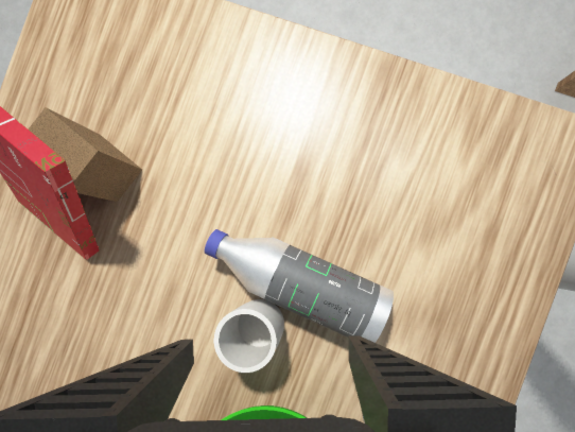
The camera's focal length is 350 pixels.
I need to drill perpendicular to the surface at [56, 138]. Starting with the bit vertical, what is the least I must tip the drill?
0 deg
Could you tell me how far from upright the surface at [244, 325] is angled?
89 deg
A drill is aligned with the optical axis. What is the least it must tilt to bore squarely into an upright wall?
82 deg
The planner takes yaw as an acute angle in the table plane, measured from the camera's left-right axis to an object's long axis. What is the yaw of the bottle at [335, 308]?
24 deg
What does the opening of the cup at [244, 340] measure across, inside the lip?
5 centimeters
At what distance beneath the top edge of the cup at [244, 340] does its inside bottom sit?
7 centimeters
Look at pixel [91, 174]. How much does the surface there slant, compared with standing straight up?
0 deg
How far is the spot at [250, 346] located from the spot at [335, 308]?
12 centimeters
